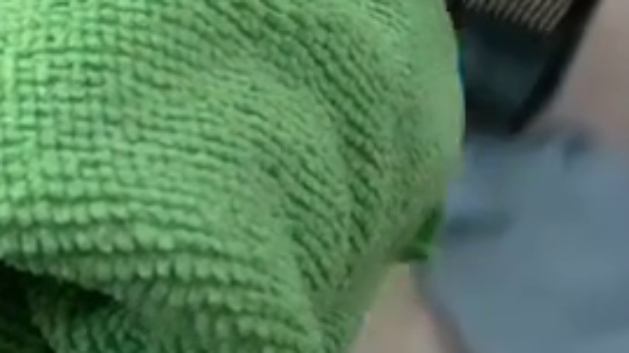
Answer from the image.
Query: How far into the scene is point (588,10), counting from the camera?
[A] 0.349 m [B] 0.194 m [C] 0.629 m
Result: C
Query: From the camera, how far is point (513,38)?
[A] 0.182 m [B] 0.633 m [C] 0.339 m
Result: B
Query: At what distance from the camera does point (106,157) appear?
[A] 0.233 m [B] 0.046 m [C] 0.079 m [D] 0.136 m
Result: C
Query: Now determine: point (298,284) or point (382,19), which is farther from the camera?
[A] point (298,284) [B] point (382,19)
Result: B
Query: How far off is point (485,3) from whoever took this picture?
[A] 0.641 m [B] 1.040 m
Result: A
Query: In this picture, how far from the camera is point (482,199)?
[A] 0.174 m [B] 0.529 m [C] 0.924 m [D] 0.303 m
Result: B
Query: Let me check the distance from point (298,284) to point (513,38).
[A] 0.578 m [B] 0.372 m
Result: A
